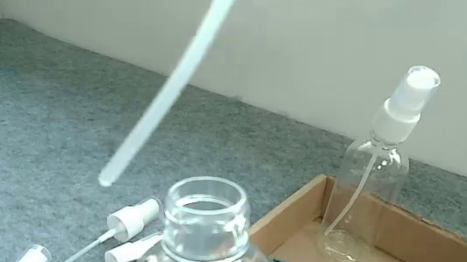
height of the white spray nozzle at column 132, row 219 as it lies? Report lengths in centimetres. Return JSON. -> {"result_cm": 1.9}
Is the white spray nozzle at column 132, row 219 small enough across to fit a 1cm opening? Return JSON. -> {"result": false}
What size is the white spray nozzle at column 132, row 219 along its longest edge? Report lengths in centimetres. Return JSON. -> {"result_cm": 4.0}
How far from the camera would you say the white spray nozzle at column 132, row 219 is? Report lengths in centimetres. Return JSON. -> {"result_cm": 28.9}
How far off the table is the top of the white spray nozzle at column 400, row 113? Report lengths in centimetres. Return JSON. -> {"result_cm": 14.5}
